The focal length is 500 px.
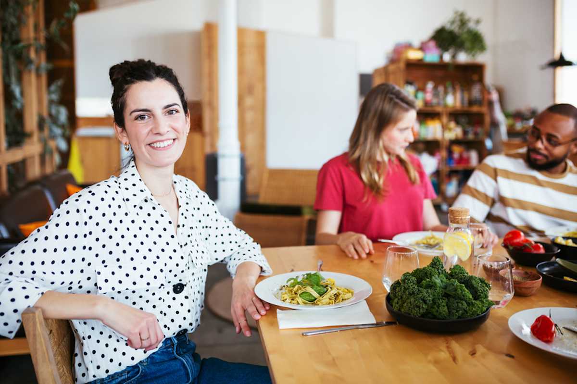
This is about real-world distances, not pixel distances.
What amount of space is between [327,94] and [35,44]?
4.93m

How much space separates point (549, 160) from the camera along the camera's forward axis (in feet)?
7.13

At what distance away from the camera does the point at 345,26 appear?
895cm

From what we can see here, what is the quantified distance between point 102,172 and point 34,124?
3.39 meters

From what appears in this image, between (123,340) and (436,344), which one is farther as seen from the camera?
(123,340)

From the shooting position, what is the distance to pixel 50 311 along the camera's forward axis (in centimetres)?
102

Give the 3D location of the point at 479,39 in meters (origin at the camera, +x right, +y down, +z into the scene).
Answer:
(2.63, -2.10, 6.85)

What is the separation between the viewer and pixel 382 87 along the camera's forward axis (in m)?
2.18

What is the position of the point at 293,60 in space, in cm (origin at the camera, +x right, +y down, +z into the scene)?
(8, -209, 792)

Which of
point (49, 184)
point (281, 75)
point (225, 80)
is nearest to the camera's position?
point (49, 184)

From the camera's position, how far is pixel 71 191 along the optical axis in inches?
122

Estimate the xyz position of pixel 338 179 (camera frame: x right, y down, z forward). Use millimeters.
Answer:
(217, -57, 2174)

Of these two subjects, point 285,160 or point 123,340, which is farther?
point 285,160

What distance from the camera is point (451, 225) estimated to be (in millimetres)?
1358

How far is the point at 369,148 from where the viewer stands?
2.16 meters

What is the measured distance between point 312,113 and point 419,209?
607 cm

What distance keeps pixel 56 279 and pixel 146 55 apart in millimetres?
7977

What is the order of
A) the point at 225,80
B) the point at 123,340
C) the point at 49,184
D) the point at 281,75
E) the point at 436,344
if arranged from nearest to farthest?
the point at 436,344 → the point at 123,340 → the point at 49,184 → the point at 225,80 → the point at 281,75

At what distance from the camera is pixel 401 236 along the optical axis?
1.89 m

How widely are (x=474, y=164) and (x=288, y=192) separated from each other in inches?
174

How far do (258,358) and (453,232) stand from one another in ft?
5.59

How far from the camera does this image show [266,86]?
7.89m

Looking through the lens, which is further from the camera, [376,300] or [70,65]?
[70,65]
